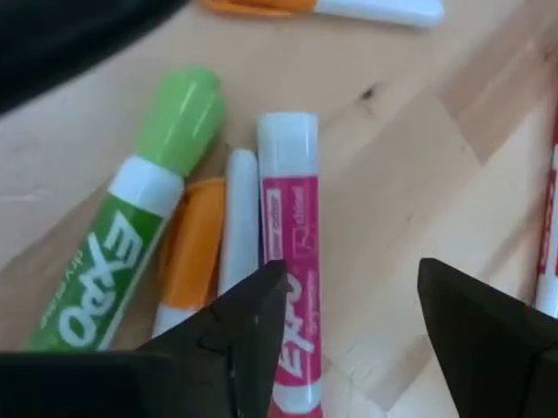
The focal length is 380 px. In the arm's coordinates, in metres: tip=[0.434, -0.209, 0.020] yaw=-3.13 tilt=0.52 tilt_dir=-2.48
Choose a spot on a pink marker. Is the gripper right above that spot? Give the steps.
Pink marker: pixel (294, 232)
Spot straight below the gripper: (322, 264)
Gap right in the image ≈ -0.016 m
Gap up in the image ≈ 0.013 m
Image right, in the arm's axes = (cos(yaw), sin(yaw)) = (cos(-3.13), sin(-3.13)) = (-1.000, -0.012)
Image up, in the arm's axes = (-sin(yaw), cos(yaw)) = (0.012, -1.000)
Move = gap right · image right + gap up · image up = -0.016 · (-1.000, -0.012) + 0.013 · (0.012, -1.000) = (0.016, -0.013) m
Goal = tip + move = (0.434, -0.209) + (0.016, -0.013) = (0.450, -0.222) m
Length of the move = √(0.016² + (-0.013)²) = 0.021 m
Lined up (within 0.02 m)? 0.021 ≥ 0.02, so no
